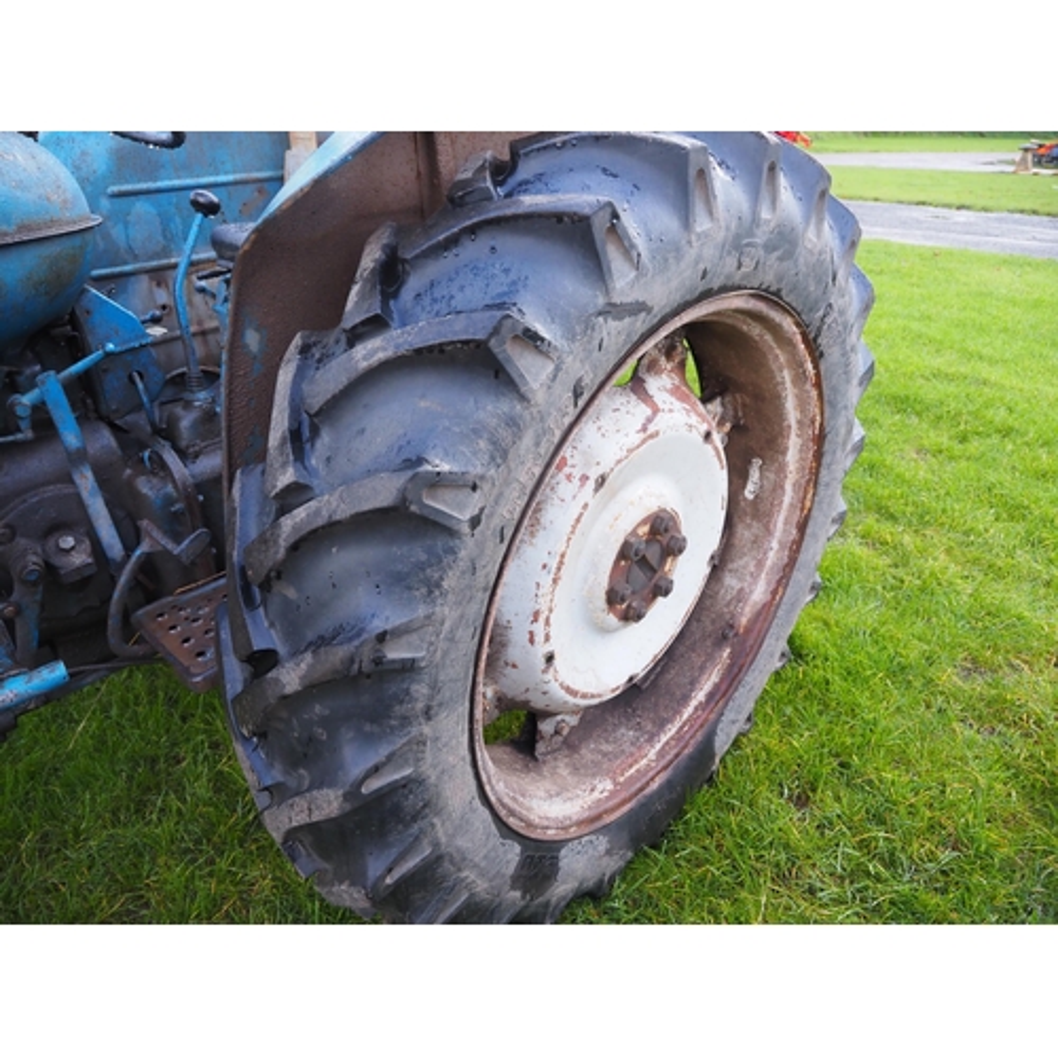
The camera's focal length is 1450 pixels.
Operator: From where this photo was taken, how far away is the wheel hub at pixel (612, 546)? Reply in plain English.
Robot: From the viewpoint of this photo, the wheel hub at pixel (612, 546) is 2.34 meters away.
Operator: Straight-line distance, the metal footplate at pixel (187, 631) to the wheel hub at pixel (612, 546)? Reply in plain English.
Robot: A straight line from the metal footplate at pixel (187, 631) to the wheel hub at pixel (612, 546) would be 0.73 meters long.
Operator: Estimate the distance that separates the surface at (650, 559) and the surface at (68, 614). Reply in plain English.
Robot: The surface at (68, 614) lies at a distance from the surface at (650, 559) of about 1.01 meters.
